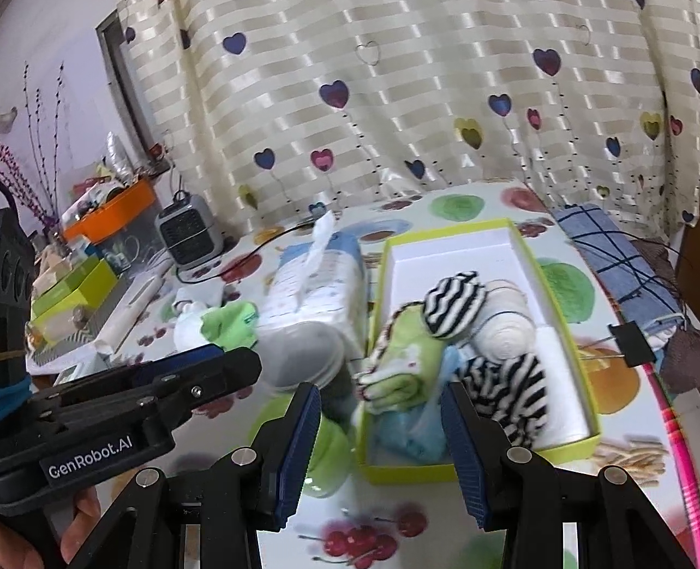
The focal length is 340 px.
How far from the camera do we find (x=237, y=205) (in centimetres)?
74.7

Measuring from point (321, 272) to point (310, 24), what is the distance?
557 millimetres

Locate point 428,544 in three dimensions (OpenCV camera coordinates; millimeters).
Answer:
(44, 154, 152)

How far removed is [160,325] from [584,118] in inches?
36.06

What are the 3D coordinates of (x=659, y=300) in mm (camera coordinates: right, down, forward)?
(547, 16, 408)

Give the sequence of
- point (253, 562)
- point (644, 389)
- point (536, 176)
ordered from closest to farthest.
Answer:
point (253, 562) → point (644, 389) → point (536, 176)

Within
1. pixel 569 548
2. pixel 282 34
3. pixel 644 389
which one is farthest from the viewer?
pixel 282 34

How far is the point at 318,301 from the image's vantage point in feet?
0.898

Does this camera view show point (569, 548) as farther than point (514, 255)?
No

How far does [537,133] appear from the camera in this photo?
1.895ft

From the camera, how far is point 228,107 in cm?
60.8

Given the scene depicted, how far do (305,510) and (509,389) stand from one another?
16.0cm

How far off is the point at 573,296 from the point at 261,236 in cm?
53.7

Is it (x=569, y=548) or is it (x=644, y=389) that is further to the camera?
(x=644, y=389)

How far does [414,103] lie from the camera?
0.591 metres

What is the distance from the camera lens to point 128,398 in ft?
0.317

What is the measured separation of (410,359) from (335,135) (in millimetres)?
596

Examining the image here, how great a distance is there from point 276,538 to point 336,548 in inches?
1.79

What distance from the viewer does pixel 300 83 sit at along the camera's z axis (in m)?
0.602

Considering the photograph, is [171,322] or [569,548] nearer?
[569,548]

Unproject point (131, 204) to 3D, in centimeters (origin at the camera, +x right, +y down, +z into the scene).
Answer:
(-56.7, -21.4, 72.0)

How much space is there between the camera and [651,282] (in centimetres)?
44.4

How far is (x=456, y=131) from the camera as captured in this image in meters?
0.626
